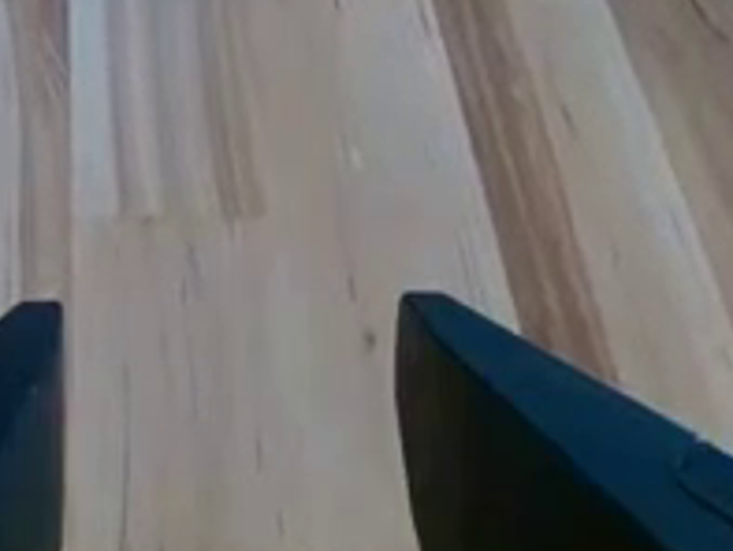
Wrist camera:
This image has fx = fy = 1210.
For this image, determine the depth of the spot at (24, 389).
approximately 8.2cm
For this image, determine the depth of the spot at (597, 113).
approximately 28.7cm
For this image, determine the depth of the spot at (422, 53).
approximately 28.6cm
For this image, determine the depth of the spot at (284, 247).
approximately 24.8cm
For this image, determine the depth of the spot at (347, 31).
approximately 28.5cm
